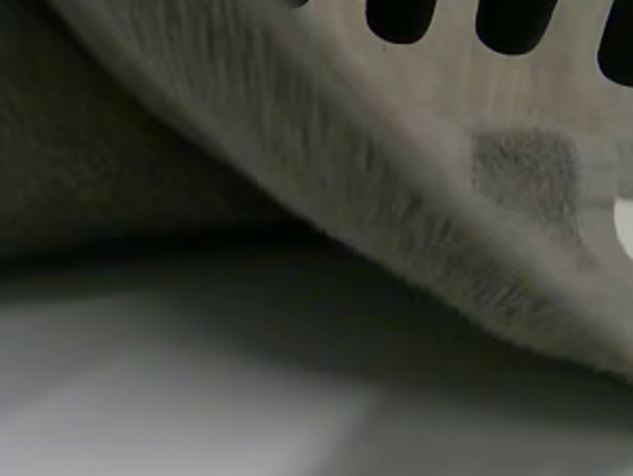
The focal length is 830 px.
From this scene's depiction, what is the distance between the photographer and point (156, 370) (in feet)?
1.172

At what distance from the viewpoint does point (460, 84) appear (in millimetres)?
603

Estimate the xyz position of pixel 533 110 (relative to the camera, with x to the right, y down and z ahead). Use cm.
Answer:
(14.6, -8.5, 58.5)

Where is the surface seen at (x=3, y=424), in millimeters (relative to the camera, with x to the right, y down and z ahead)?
(-128, 76, 323)

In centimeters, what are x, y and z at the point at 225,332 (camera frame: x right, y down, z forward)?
(-4.3, 4.4, 38.4)

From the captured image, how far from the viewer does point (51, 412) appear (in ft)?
1.085

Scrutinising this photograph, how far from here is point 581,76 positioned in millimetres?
569

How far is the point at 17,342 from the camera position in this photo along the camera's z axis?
1.217 ft

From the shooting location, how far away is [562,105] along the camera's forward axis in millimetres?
577

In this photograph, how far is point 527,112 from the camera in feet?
1.927

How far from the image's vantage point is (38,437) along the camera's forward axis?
31.8 cm

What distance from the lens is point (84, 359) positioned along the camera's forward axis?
0.363m
